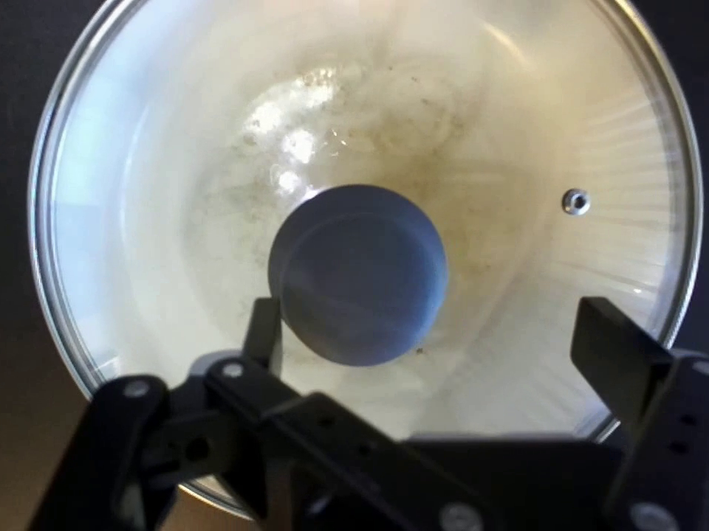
lens-to-spot at pixel [1, 133] distance: 0.280 metres
estimated depth of the spot at pixel [286, 23]: 0.257 metres
far object the spot at pixel [325, 481] vs the spot at pixel [611, 189]: the spot at pixel [611, 189]
distance from camera to the spot at pixel [343, 133]: 0.274 metres
the spot at pixel [515, 175] depth value: 0.278 metres
the spot at pixel [232, 463] distance from viewpoint: 0.116 metres
the spot at pixel [343, 133] → the spot at pixel [515, 175] length: 0.090 metres
